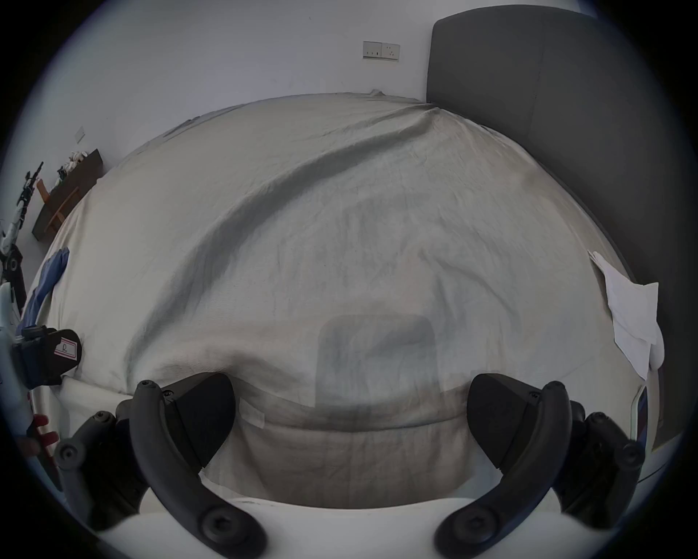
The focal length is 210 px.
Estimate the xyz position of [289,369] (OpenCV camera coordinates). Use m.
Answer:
(-0.024, 0.036, 0.077)

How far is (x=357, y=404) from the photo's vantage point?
2.82 inches

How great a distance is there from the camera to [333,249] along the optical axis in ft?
0.381

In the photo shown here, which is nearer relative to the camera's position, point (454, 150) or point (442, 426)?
point (442, 426)

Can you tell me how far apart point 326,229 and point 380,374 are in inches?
3.48

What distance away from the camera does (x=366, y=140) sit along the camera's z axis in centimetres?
22.2

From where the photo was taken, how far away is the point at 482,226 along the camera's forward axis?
132 mm

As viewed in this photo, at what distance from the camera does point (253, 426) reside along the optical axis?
6.6 centimetres

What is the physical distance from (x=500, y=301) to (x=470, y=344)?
3.4cm

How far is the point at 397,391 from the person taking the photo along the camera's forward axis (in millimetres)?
74

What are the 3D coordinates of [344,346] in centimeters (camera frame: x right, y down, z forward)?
(-0.2, 2.8, 8.4)

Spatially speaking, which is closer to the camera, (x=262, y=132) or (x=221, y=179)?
(x=221, y=179)

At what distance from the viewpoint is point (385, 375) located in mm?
79

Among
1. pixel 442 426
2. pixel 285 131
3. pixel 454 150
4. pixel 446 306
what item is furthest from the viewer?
pixel 285 131

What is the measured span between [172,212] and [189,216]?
3.7 cm

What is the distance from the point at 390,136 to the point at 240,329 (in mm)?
298

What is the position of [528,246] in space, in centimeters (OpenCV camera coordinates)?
(14.0, -2.6, 12.0)

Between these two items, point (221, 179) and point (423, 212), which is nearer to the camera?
point (423, 212)

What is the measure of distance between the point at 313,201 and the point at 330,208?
16mm

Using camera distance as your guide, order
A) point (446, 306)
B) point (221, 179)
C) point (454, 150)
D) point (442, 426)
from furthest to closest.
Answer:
1. point (454, 150)
2. point (221, 179)
3. point (446, 306)
4. point (442, 426)

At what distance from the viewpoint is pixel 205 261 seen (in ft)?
0.359

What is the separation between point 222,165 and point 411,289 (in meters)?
0.260

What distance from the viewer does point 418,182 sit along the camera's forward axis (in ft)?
0.544
